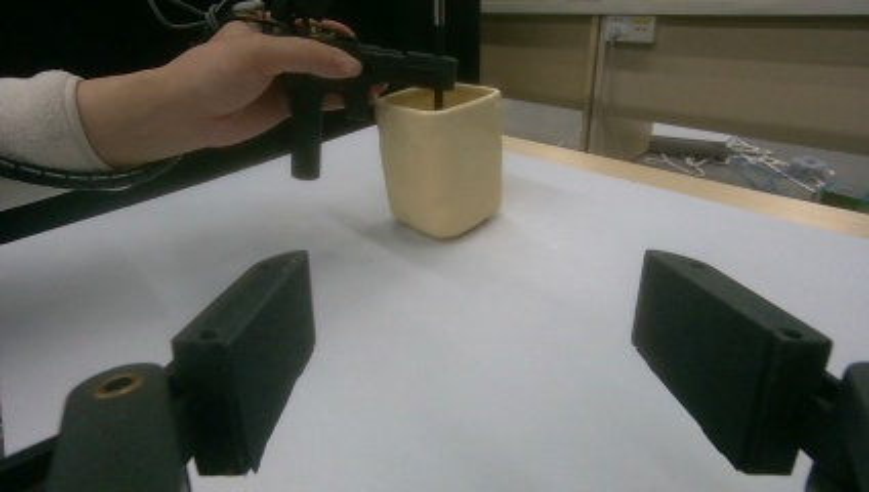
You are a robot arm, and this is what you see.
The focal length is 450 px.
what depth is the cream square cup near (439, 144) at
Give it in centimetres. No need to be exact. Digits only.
33

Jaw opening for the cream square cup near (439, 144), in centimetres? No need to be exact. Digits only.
10

